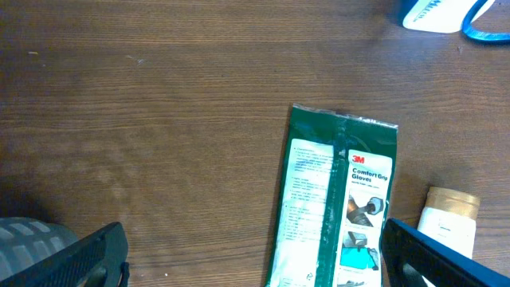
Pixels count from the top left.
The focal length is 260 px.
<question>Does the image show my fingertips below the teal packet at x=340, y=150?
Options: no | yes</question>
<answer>yes</answer>
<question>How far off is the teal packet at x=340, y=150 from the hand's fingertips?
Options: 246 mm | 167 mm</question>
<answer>246 mm</answer>
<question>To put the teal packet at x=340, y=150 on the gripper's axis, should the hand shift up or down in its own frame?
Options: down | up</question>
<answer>down</answer>
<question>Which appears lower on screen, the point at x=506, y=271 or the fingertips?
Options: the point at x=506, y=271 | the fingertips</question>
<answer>the point at x=506, y=271</answer>
